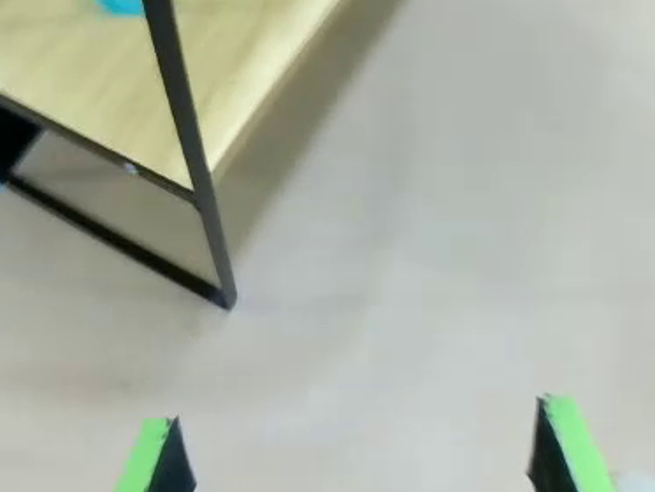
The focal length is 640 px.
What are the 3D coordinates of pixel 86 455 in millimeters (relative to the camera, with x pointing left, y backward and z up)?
(152, -370, -133)

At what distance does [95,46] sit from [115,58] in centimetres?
1.5

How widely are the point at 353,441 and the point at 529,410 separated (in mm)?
118

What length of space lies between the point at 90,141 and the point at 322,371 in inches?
8.18

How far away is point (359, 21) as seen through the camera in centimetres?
51.6

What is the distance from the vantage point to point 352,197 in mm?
451

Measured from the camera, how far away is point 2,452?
36.5cm

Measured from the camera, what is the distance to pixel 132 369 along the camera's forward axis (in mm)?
394

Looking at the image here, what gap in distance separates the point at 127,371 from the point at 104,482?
74 mm

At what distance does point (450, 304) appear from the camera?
0.424 meters

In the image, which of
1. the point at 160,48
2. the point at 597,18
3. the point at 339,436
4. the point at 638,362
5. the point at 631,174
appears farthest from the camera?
the point at 597,18

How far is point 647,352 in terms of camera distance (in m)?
0.417

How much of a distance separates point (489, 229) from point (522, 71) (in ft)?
0.504

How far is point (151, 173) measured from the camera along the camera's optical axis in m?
0.273

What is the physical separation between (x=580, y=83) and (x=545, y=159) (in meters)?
0.091

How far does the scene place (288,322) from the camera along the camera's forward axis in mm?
413

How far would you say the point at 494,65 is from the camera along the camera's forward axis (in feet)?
1.659

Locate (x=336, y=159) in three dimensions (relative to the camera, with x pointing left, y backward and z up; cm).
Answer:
(-0.7, -46.3, 6.3)

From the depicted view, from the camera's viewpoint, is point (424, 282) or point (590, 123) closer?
point (424, 282)

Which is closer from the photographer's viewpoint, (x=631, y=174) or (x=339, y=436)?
(x=339, y=436)

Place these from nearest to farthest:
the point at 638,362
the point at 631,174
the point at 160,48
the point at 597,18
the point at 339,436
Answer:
the point at 160,48 < the point at 339,436 < the point at 638,362 < the point at 631,174 < the point at 597,18

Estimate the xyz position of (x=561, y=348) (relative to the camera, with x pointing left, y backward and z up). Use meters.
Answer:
(-0.160, -0.416, -0.071)

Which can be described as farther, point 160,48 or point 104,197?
point 104,197
